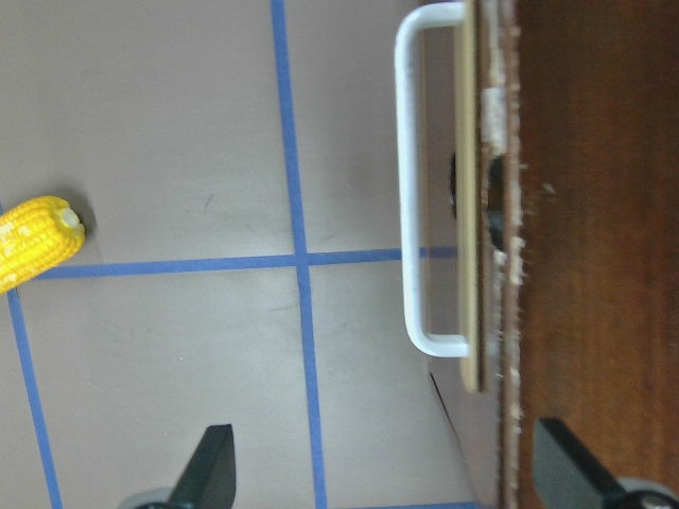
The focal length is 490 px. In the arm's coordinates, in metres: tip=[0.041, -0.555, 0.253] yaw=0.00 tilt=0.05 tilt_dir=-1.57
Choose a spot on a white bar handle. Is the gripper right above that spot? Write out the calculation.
White bar handle: pixel (432, 344)
Going straight down, the gripper lands at: (359, 278)
Offset right in the picture ≈ 0.033 m
Offset up in the picture ≈ -0.002 m
Picture right, in the arm's axes = (cos(yaw), sin(yaw)) = (cos(0.00), sin(0.00)) = (1.000, 0.000)
Picture up, in the arm's axes = (-sin(yaw), cos(yaw)) = (0.000, 1.000)
Move = offset right × picture right + offset up × picture up = 0.033 × (1.000, 0.000) + (-0.002) × (0.000, 1.000) = (0.033, -0.002) m
Target = tip + move = (0.041, -0.555) + (0.033, -0.002) = (0.074, -0.557) m
Length of the move = √(0.033² + (-0.002)²) = 0.033 m
Lined up (within 0.02 m)? 0.033 ≥ 0.02, so no
